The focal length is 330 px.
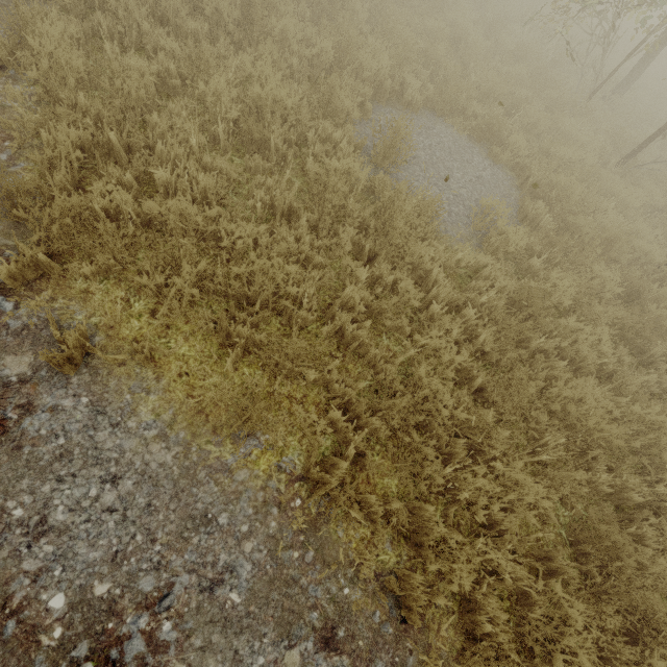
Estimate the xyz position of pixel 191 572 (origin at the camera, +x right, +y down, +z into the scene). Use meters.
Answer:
(-0.97, 1.62, 2.27)

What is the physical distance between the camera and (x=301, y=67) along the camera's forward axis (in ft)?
18.3

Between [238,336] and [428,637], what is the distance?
282 cm

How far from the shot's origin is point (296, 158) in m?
4.67

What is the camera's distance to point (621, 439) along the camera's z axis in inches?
151

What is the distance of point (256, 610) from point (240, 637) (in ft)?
0.54

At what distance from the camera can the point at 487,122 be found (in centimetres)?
661

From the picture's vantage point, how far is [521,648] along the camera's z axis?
9.07 feet

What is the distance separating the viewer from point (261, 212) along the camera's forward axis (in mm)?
3760

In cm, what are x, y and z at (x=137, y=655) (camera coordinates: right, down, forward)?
(-118, 193, 201)

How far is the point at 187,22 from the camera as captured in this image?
466 cm

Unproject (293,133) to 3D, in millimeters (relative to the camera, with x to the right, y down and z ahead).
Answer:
(-542, -2698, 4508)

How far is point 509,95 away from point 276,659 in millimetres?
10816

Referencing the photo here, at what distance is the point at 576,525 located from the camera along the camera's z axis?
329 centimetres

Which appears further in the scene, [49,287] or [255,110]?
[255,110]

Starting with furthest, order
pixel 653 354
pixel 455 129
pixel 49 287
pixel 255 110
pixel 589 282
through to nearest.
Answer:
pixel 455 129, pixel 653 354, pixel 589 282, pixel 255 110, pixel 49 287

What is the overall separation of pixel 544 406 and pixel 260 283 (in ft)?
11.4

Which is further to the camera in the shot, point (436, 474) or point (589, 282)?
point (589, 282)

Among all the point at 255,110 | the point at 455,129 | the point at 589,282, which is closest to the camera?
the point at 255,110

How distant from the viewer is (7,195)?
276 cm

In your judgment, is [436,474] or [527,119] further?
[527,119]

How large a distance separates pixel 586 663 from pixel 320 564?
2.01 metres

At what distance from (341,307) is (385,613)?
2.53 m
